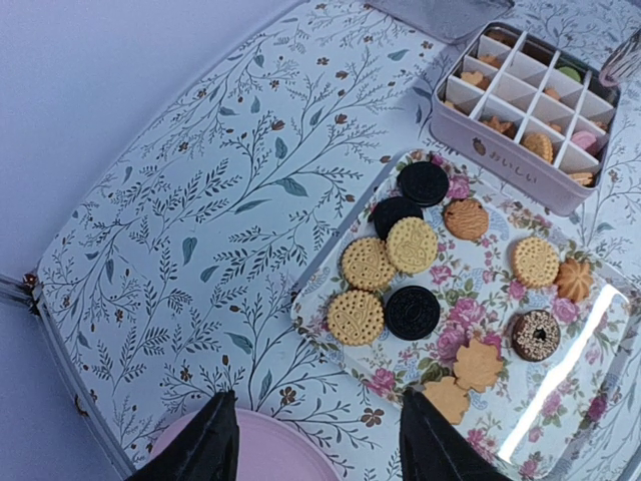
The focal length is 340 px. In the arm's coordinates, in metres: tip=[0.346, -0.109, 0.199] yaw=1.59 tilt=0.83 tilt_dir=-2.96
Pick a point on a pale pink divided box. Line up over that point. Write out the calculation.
Pale pink divided box: at (515, 97)
Going straight down, the gripper lands at: (359, 379)
Error right in the picture ≈ 0.183 m
Error up in the picture ≈ 0.258 m
Picture right, in the arm's axes = (cos(yaw), sin(yaw)) = (cos(1.59), sin(1.59)) = (-0.019, 1.000)
Picture up, in the arm's axes = (-sin(yaw), cos(yaw)) = (-1.000, -0.019)
Move = error right × picture right + error up × picture up = 0.183 × (-0.019, 1.000) + 0.258 × (-1.000, -0.019) = (-0.261, 0.178) m
Target = tip + move = (0.346, -0.109) + (-0.261, 0.178) = (0.085, 0.069) m
Distance to move = √((-0.261)² + 0.178²) = 0.316 m
Lined up before moving (within 0.02 m)? 0.316 ≥ 0.02, so no
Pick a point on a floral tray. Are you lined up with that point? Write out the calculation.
Floral tray: at (522, 425)
Going straight down, the gripper lands at: (359, 379)
Error right in the picture ≈ 0.141 m
Error up in the picture ≈ -0.056 m
Picture right, in the arm's axes = (cos(yaw), sin(yaw)) = (cos(1.59), sin(1.59)) = (-0.019, 1.000)
Picture up, in the arm's axes = (-sin(yaw), cos(yaw)) = (-1.000, -0.019)
Move = error right × picture right + error up × picture up = 0.141 × (-0.019, 1.000) + (-0.056) × (-1.000, -0.019) = (0.053, 0.142) m
Target = tip + move = (0.346, -0.109) + (0.053, 0.142) = (0.399, 0.033) m
Distance to move = √(0.053² + 0.142²) = 0.152 m
Lined up (within 0.02 m)? 0.152 ≥ 0.02, so no
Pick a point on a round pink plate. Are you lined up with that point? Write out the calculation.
Round pink plate: at (274, 451)
Going straight down, the gripper lands at: (359, 379)
Error right in the picture ≈ -0.075 m
Error up in the picture ≈ -0.068 m
Picture right, in the arm's axes = (cos(yaw), sin(yaw)) = (cos(1.59), sin(1.59)) = (-0.019, 1.000)
Picture up, in the arm's axes = (-sin(yaw), cos(yaw)) = (-1.000, -0.019)
Move = error right × picture right + error up × picture up = -0.075 × (-0.019, 1.000) + (-0.068) × (-1.000, -0.019) = (0.069, -0.074) m
Target = tip + move = (0.346, -0.109) + (0.069, -0.074) = (0.415, -0.183) m
Distance to move = √(0.069² + (-0.074)²) = 0.101 m
Lined up (within 0.02 m)? 0.101 ≥ 0.02, so no
